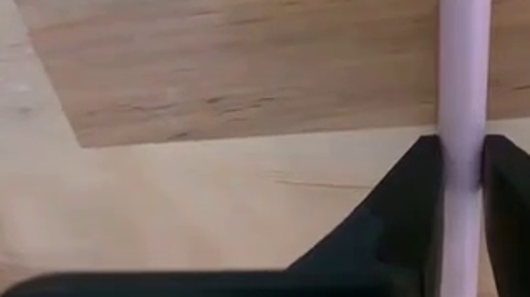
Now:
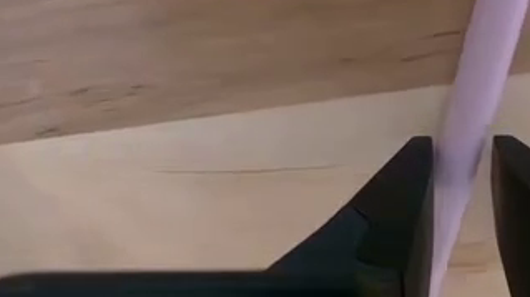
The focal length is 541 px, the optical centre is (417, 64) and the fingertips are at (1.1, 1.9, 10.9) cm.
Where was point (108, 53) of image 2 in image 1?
[243, 67]
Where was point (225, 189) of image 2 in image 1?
[320, 201]
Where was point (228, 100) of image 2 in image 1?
[344, 117]
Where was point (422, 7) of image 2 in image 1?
out of view
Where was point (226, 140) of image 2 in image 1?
[337, 155]
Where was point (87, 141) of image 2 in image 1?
[218, 147]
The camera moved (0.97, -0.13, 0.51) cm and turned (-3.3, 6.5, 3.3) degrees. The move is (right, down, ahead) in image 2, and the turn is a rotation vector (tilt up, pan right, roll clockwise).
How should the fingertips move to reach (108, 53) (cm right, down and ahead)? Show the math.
Same point in image 1: (243, 67)
Lens distortion: small
With the camera's turn undone = (243, 67) rotated by (3.3, -6.5, -3.3) degrees = (172, 48)
Disparity in x = 172 - 108 = 64 px
Pixels from centre = 172 - 417 = -245 px
Depth = (focal length · move right - pixels from centre · move ahead) / disparity = (541 · 0.97 - (-245) · 0.51) / 64 = (524.77 - (-124.95)) / 64 = 649.72 / 64 = 10.2 cm
Right of the camera = (x - centre x) · depth / focal length = (108 - 417) · 10.2 / 541 = -5.8 cm
Down from the camera = (y - centre y) · depth / focal length = (53 - 64) · 10.2 / 541 = -0.2 cm
Offset = (right, down, depth) - fingertips = (-5.8, -0.2, 10.2) - (1.1, 1.9, 10.9) = (-6.9, -2.1, -0.7) cm
Would closing now pinch that exact spot? no
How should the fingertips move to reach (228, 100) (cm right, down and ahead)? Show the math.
Same point in image 1: (344, 117)
Lens distortion: small
With the camera's turn undone = (344, 117) rotated by (3.3, -6.5, -3.3) degrees = (283, 92)
Disparity in x = 283 - 228 = 55 px
Pixels from centre = 283 - 417 = -134 px
Depth = (focal length · move right - pixels from centre · move ahead) / disparity = (541 · 0.97 - (-134) · 0.51) / 55 = (524.77 - (-68.34)) / 55 = 593.11 / 55 = 10.8 cm
Right of the camera = (x - centre x) · depth / focal length = (228 - 417) · 10.8 / 541 = -3.8 cm
Down from the camera = (y - centre y) · depth / focal length = (100 - 64) · 10.8 / 541 = 0.7 cm
Offset = (right, down, depth) - fingertips = (-3.8, 0.7, 10.8) - (1.1, 1.9, 10.9) = (-4.9, -1.2, -0.1) cm
Would closing now pinch that exact spot? maybe
